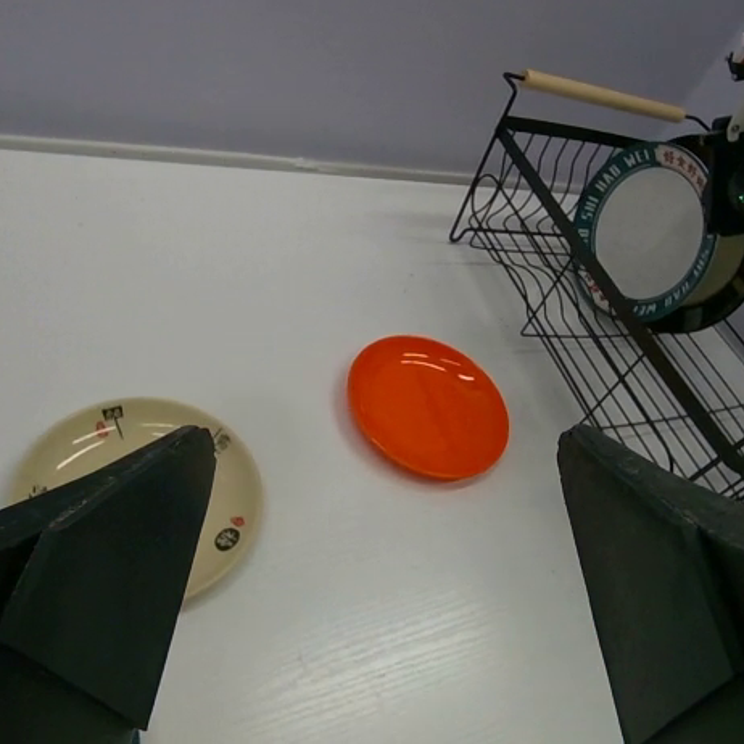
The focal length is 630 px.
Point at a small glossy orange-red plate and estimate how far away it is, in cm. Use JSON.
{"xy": [425, 405], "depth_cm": 56.1}
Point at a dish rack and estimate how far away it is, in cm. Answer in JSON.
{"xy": [648, 398], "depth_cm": 69.6}
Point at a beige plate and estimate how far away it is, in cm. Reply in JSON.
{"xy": [100, 434], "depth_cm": 42.5}
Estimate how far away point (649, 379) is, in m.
0.719
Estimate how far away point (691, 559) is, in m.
0.082
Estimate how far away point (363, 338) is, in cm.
58.8
